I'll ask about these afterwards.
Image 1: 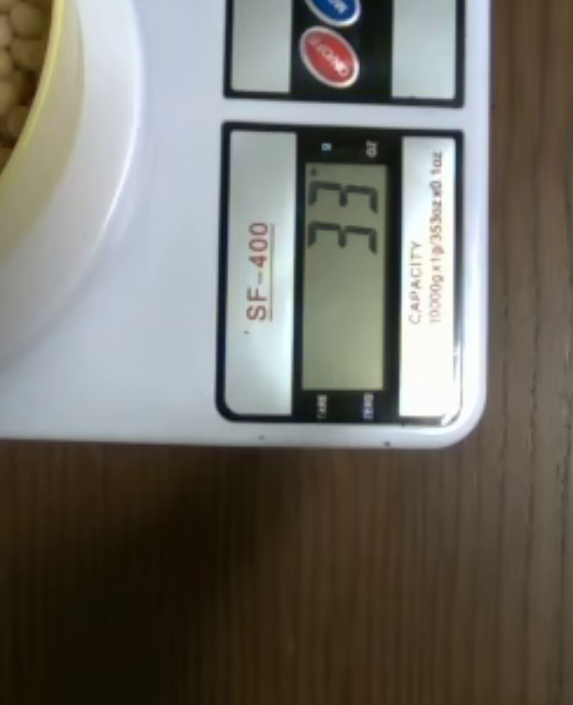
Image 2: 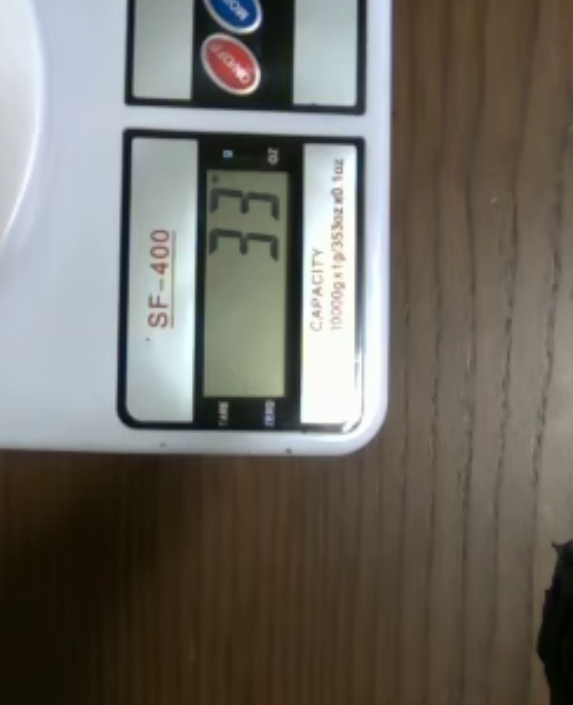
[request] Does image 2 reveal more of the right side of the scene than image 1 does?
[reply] yes
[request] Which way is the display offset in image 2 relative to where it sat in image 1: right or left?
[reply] left
